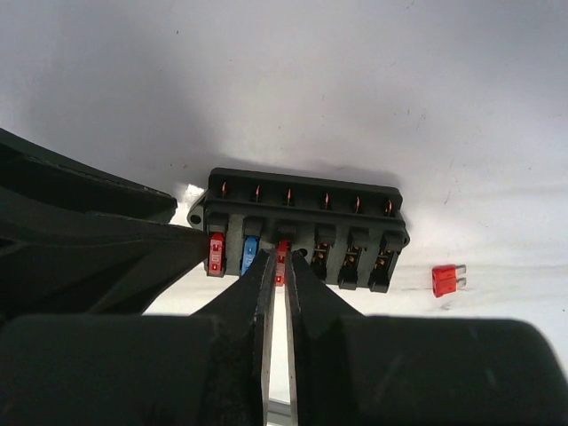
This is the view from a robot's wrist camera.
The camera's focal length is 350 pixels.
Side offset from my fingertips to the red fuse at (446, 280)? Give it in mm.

right 96 millimeters

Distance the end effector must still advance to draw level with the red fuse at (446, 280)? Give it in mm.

roughly 15 millimeters

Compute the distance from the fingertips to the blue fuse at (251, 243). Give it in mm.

roughly 12 millimeters

